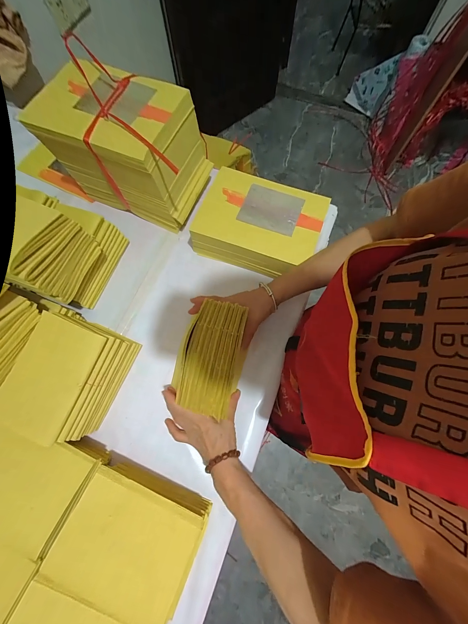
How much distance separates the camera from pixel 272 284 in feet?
1.394

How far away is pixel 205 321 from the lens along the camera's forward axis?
37.3cm

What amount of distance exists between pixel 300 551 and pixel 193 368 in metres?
0.238

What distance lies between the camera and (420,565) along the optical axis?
0.558ft

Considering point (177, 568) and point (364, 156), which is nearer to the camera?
point (177, 568)

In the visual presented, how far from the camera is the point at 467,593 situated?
0.142 metres

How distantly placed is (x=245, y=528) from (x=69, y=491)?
0.243 m

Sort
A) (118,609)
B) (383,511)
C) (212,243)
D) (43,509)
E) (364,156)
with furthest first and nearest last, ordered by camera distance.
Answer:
(364,156) → (212,243) → (43,509) → (118,609) → (383,511)

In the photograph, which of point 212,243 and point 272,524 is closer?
point 272,524

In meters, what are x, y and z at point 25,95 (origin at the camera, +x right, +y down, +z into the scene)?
(-0.645, -0.669, 0.782)

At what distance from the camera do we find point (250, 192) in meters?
0.487

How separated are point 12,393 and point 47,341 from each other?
3.32 inches

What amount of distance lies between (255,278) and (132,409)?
33.8 cm

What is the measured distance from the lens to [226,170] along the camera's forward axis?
49.8cm

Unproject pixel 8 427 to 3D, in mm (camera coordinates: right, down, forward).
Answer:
(-312, 160, 350)

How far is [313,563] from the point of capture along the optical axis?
0.895 feet

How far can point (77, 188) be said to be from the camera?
58.5cm

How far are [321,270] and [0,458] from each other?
1.717ft

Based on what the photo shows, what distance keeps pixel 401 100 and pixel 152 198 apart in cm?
198.0

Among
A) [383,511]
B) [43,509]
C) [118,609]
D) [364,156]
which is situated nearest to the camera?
[383,511]

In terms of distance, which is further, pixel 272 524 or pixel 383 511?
pixel 272 524

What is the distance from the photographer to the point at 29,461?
0.346 metres

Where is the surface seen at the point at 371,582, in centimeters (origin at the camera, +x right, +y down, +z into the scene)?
(11.6, 22.8, 21.3)
